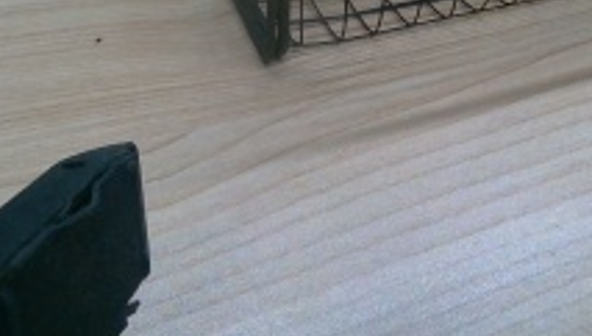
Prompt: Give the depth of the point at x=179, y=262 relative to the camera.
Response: approximately 13.9 centimeters

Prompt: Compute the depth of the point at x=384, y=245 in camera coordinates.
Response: approximately 14.2 centimeters

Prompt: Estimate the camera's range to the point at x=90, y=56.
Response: approximately 18.5 centimeters

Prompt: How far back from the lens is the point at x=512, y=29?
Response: approximately 19.7 centimeters

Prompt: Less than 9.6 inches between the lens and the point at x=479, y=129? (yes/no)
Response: yes

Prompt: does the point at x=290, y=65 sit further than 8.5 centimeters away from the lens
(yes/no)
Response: yes

